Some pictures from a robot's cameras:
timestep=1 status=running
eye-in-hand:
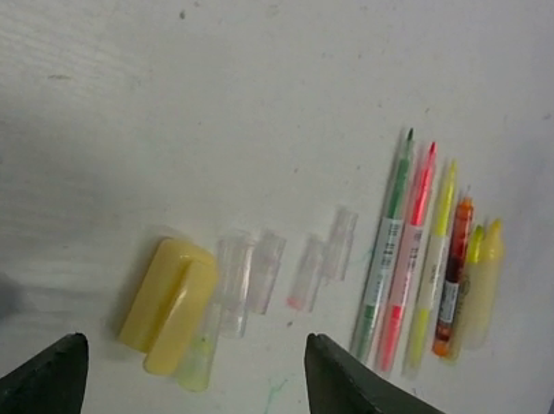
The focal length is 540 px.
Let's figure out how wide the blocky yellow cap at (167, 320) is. 1.0 inches
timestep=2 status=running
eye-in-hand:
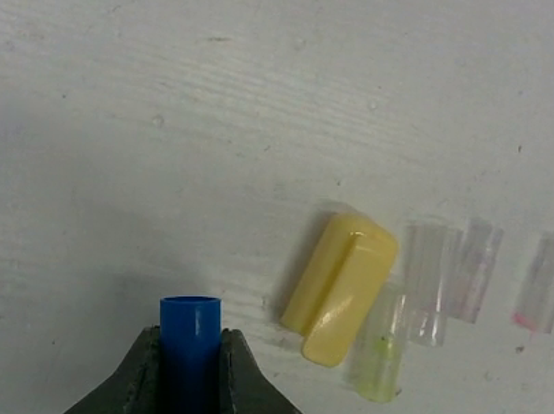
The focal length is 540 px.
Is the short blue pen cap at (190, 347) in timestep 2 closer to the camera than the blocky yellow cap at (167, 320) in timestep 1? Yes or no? yes
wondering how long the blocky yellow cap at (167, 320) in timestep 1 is 1.7 inches
